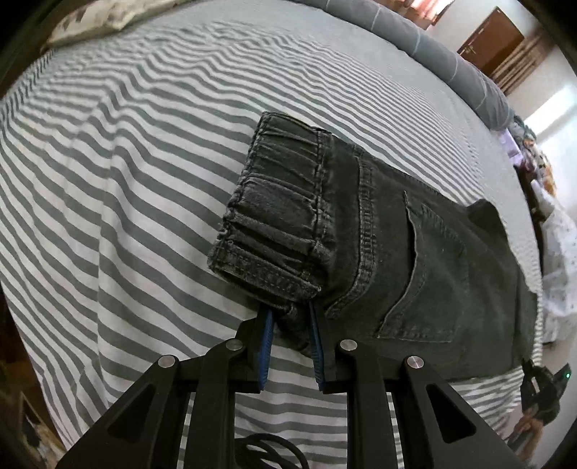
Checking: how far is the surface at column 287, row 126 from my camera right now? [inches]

approximately 5.2 in

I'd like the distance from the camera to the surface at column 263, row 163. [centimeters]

approximately 11.3 cm

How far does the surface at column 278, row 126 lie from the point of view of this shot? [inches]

approximately 5.1 in

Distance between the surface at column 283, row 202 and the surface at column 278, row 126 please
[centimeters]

approximately 6.1 cm

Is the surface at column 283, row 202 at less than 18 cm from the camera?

yes

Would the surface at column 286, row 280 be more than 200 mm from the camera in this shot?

no

